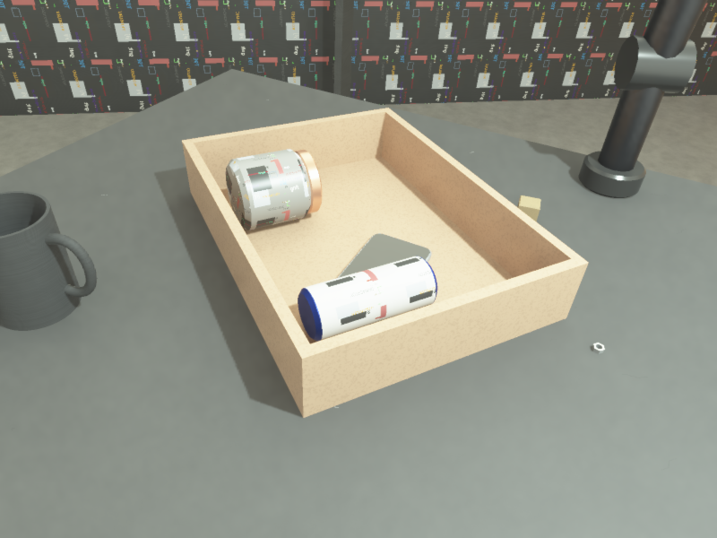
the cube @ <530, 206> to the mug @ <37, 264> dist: 55.6cm
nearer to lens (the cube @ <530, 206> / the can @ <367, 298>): The can
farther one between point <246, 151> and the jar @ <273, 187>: Point <246, 151>
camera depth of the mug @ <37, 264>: 49.4cm
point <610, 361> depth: 53.2cm
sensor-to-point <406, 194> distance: 75.4cm
